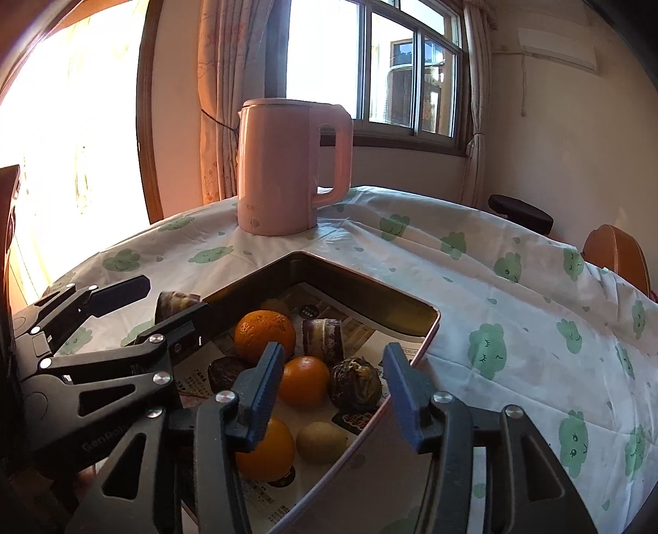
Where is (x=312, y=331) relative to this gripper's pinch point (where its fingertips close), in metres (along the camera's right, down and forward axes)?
(-0.014, -0.003, 0.045)

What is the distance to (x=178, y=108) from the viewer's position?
0.647 m

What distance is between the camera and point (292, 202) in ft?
1.209

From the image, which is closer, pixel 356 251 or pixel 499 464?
pixel 499 464

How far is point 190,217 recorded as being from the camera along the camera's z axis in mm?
384

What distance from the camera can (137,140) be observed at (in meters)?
0.631

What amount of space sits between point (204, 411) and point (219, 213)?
0.418 m

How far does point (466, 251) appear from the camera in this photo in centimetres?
32.9

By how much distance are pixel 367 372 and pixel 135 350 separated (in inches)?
4.86

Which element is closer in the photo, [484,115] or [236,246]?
[236,246]

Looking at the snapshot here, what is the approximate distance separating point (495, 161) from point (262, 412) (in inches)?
102.62

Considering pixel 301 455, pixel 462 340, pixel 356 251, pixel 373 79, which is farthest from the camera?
pixel 373 79

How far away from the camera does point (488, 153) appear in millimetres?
1808

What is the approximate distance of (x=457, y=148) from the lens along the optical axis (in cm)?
176.3

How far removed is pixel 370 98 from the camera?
1.179 meters

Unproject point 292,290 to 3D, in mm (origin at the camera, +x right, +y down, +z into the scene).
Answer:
(-40, 7, 255)

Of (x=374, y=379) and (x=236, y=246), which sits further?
(x=236, y=246)

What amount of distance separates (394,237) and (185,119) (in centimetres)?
91.2

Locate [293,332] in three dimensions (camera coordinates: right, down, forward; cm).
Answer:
(-2.8, 3.6, 18.1)

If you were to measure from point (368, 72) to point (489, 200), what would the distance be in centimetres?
131.5

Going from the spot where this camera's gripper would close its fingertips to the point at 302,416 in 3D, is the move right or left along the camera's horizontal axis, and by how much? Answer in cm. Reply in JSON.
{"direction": "left", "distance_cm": 2.0}

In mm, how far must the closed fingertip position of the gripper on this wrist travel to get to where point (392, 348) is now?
35

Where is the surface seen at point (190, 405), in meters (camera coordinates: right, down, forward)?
(-0.101, 0.087, 0.144)

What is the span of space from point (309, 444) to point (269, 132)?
1.193 feet

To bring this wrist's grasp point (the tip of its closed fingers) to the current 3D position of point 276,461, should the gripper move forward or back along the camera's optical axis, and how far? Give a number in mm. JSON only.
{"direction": "back", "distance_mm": 28}

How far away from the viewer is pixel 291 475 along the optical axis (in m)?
0.113

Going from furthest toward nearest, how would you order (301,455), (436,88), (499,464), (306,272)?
(436,88) → (306,272) → (301,455) → (499,464)
